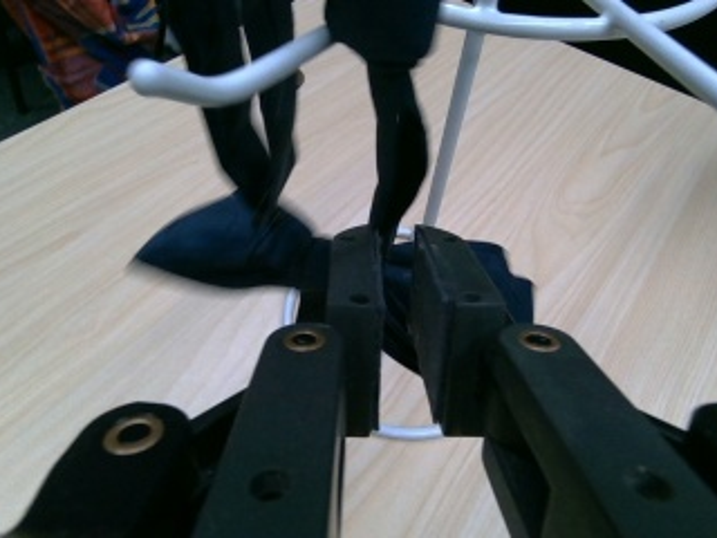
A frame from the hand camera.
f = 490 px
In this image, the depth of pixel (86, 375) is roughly 25.0 centimeters.
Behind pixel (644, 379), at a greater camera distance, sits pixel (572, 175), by 10.0 centimeters.
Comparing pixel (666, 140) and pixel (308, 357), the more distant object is pixel (666, 140).
